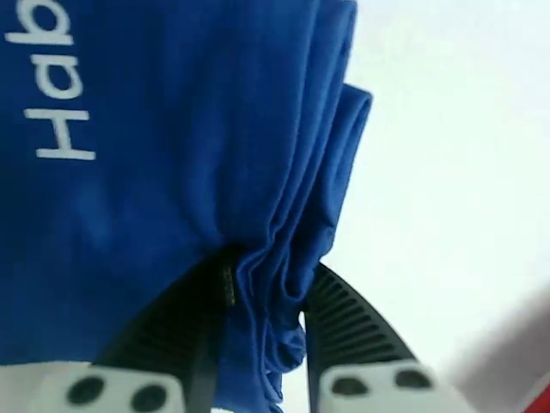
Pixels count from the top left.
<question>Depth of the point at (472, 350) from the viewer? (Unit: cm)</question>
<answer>17.9 cm.</answer>
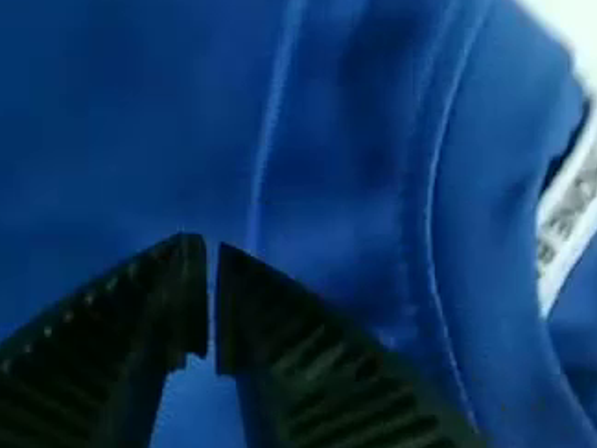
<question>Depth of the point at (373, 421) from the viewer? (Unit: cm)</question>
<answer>9.4 cm.</answer>
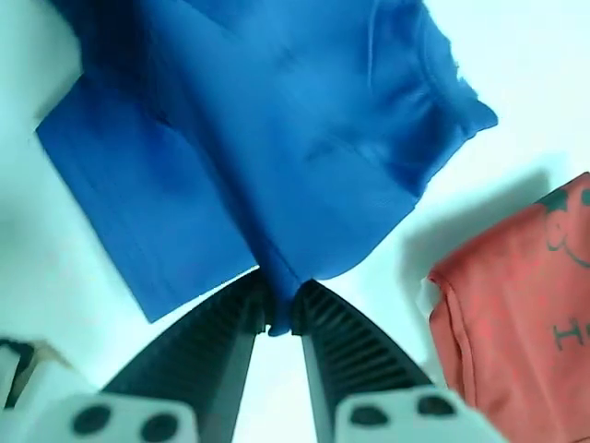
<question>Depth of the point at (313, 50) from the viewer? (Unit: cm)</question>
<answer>22.3 cm.</answer>
